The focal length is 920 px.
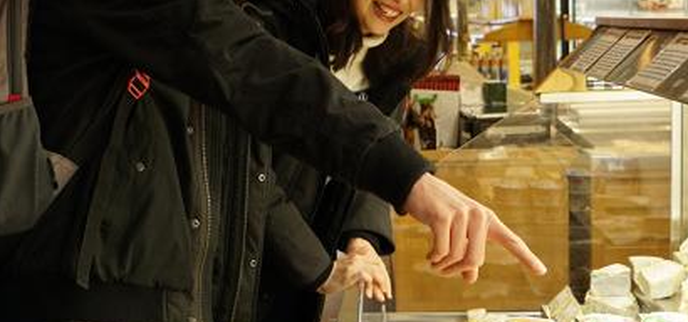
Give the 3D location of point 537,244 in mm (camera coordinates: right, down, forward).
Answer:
(504, 215, 2413)

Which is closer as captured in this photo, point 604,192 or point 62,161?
point 62,161

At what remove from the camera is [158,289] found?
138 centimetres

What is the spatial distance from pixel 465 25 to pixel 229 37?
21.0ft

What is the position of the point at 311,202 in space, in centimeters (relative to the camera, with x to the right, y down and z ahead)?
(-8, 10, 228)

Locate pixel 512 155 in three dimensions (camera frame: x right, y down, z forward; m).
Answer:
(0.45, -0.02, 2.46)

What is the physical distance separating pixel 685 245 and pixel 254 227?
1237 millimetres

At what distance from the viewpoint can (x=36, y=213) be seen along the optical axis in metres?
1.29

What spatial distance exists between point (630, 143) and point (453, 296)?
62cm

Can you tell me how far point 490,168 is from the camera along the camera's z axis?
97.2 inches

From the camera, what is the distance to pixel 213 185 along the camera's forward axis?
1.50m

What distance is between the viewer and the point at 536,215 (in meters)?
2.43

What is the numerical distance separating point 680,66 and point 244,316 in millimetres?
837

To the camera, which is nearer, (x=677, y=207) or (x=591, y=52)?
(x=591, y=52)

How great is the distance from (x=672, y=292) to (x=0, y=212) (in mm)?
1646

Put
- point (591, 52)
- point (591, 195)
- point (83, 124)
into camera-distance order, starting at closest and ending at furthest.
1. point (83, 124)
2. point (591, 52)
3. point (591, 195)

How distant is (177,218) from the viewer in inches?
54.2

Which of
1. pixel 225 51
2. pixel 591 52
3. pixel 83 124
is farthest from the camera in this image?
pixel 591 52

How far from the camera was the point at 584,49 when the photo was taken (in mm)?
2051

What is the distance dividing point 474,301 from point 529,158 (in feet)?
1.33

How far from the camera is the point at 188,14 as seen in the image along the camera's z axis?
1.16 m

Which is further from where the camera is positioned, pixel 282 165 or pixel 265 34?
pixel 282 165

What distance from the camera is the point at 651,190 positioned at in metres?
2.45
